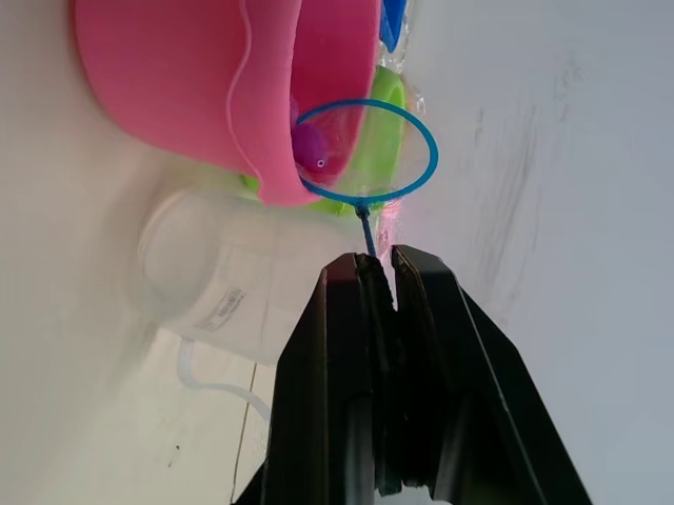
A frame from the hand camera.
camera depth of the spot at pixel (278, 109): 0.12 metres.
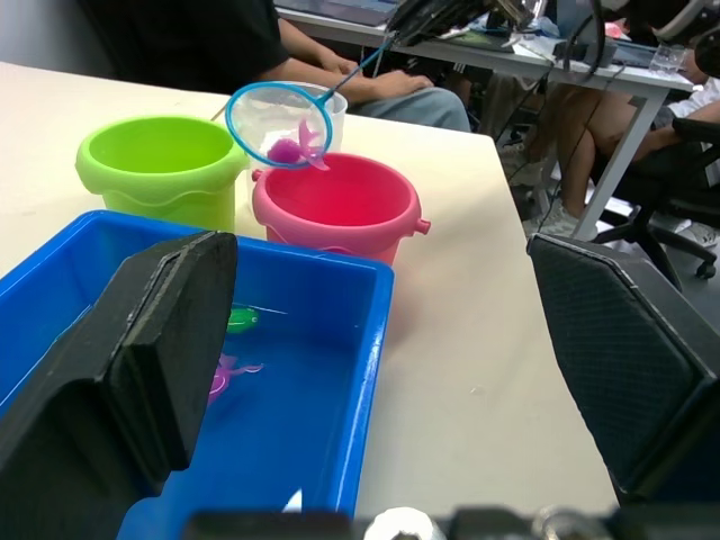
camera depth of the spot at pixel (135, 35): 0.85 metres.
